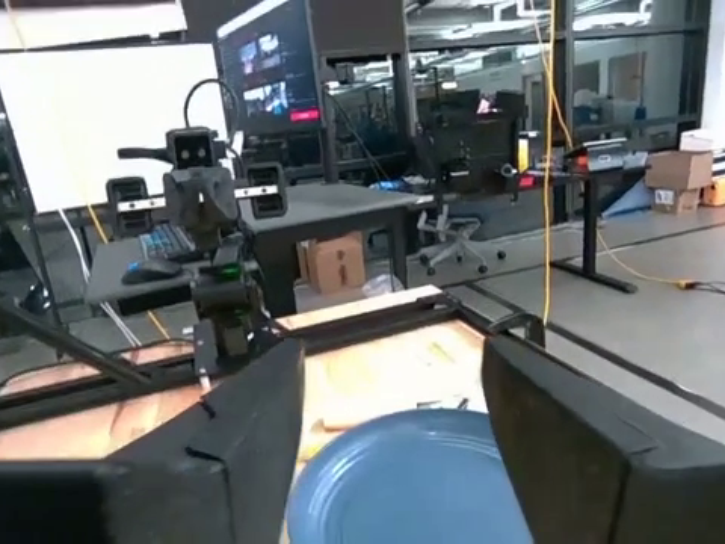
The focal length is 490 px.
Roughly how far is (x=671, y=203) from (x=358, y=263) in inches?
142.59

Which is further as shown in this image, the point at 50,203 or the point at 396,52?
the point at 396,52

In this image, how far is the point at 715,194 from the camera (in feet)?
16.43

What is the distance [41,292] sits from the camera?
3.28m

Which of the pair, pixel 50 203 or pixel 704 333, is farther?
pixel 50 203

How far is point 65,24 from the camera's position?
2.79m

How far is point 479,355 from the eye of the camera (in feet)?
2.32

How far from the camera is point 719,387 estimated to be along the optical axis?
2114 millimetres

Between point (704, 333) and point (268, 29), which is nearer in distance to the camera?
point (268, 29)

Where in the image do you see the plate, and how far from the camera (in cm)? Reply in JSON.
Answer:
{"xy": [407, 476], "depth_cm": 47.1}

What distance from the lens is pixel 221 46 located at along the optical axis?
4.928 feet

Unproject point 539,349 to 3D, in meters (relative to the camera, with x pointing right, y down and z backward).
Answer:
(0.248, 0.109, -0.688)

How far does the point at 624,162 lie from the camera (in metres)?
2.96

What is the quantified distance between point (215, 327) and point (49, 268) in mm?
3182

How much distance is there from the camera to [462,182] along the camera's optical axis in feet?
8.53

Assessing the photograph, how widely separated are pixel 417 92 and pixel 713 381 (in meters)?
2.75

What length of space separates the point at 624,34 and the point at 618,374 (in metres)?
3.86

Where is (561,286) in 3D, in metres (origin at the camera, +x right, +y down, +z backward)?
(1.387, 0.099, -3.444)
